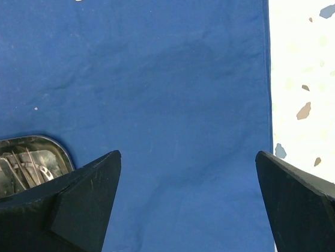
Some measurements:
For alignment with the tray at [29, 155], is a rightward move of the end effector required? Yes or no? No
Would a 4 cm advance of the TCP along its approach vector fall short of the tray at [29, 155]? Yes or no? Yes
